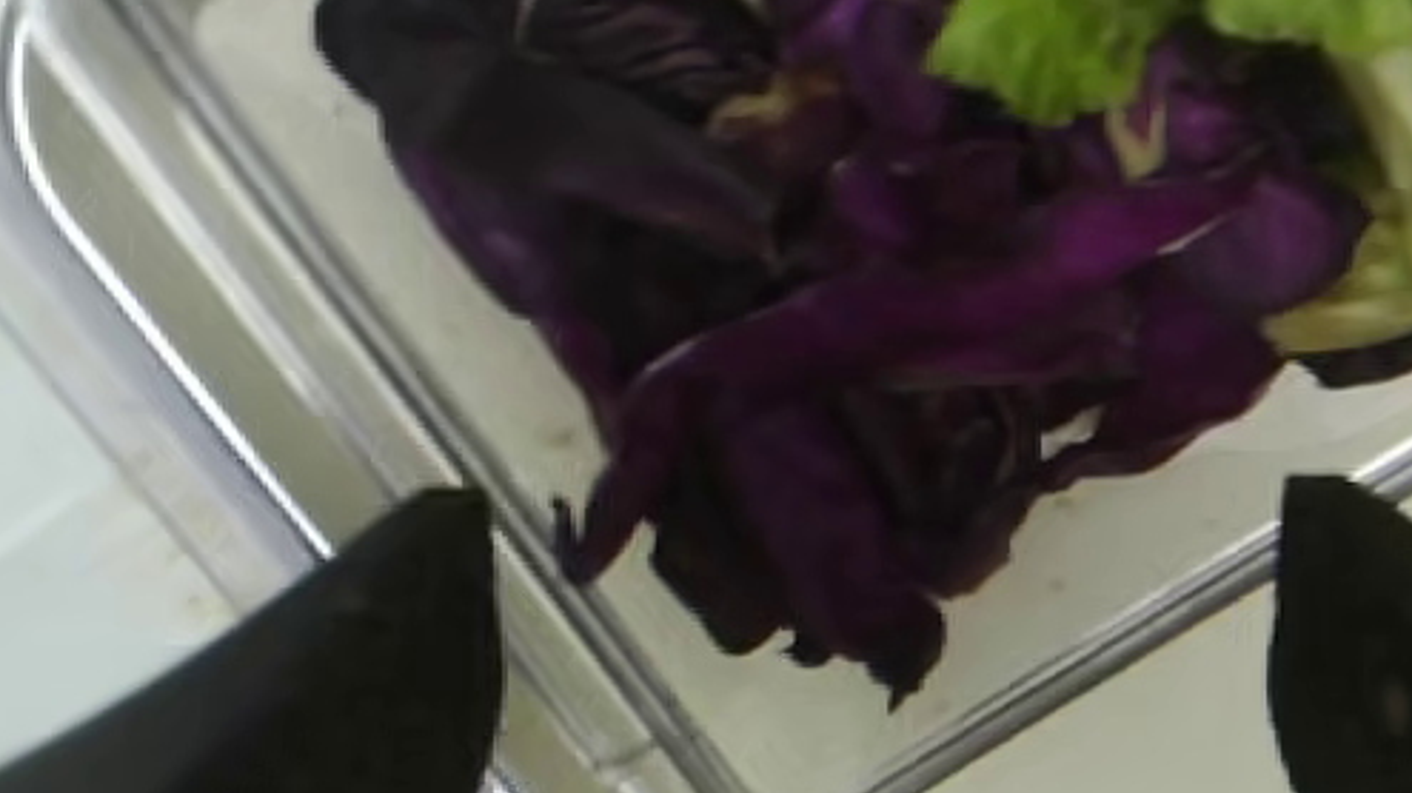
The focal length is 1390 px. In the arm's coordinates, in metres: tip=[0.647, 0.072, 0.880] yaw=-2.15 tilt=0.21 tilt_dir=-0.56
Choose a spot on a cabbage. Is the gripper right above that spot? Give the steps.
Cabbage: at (842, 295)
Going straight down, the gripper lands at: (881, 404)
Offset right in the picture: about -0.005 m
Offset up in the picture: about 0.016 m
Picture right, in the arm's axes = (cos(yaw), sin(yaw)) = (cos(-2.15), sin(-2.15)) = (-0.547, -0.837)
Picture up, in the arm's axes = (-sin(yaw), cos(yaw)) = (0.837, -0.547)
Move = offset right * picture right + offset up * picture up = -0.005 * (-0.547, -0.837) + 0.016 * (0.837, -0.547) = (0.016, -0.005) m
Goal = tip + move = (0.647, 0.072) + (0.016, -0.005) = (0.663, 0.067) m
Distance to move = sqrt(0.016^2 + (-0.005)^2) = 0.017 m
Lined up (within 0.02 m)? 0.017 < 0.02, so yes
